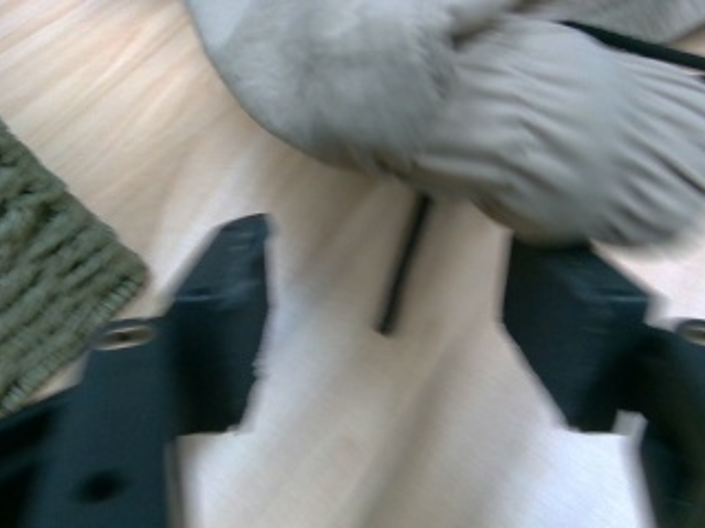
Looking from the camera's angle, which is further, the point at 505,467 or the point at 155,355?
the point at 505,467

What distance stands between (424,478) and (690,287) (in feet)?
0.380

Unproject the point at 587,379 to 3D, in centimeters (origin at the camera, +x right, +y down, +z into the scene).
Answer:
(3.7, 1.8, 7.6)

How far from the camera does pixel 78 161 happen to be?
21.9 cm

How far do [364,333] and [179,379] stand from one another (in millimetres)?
95

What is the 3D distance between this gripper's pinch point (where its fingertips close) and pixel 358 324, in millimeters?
59

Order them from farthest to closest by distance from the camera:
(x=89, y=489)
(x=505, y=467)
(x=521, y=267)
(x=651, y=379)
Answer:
1. (x=505, y=467)
2. (x=521, y=267)
3. (x=651, y=379)
4. (x=89, y=489)

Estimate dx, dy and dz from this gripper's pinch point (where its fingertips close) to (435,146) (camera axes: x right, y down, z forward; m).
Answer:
(0.004, -0.027, -0.028)

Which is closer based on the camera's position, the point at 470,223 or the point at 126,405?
the point at 126,405

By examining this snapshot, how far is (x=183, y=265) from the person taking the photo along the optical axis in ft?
0.608

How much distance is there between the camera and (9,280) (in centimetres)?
13.7

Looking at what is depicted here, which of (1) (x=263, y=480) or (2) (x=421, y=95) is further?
(1) (x=263, y=480)

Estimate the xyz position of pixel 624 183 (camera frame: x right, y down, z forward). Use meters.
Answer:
(0.043, -0.013, 0.074)

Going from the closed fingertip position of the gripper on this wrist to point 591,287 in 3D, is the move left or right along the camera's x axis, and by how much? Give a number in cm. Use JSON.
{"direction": "right", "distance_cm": 2.7}

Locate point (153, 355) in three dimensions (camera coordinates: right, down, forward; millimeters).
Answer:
(-29, 13, 70)

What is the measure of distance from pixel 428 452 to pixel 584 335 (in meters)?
0.086

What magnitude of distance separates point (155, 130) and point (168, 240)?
6.7 cm

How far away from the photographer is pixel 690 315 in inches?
6.37

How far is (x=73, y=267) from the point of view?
0.152 meters

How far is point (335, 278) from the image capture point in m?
0.178

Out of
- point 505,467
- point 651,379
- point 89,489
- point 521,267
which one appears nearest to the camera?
point 89,489

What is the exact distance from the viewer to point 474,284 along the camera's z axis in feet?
0.570

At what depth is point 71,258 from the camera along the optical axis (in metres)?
0.149

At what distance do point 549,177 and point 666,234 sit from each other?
0.074ft

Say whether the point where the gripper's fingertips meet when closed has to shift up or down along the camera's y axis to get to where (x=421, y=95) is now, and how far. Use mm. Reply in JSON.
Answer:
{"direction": "up", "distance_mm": 36}

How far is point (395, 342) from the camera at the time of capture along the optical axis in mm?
164

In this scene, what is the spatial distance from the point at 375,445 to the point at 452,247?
78 millimetres
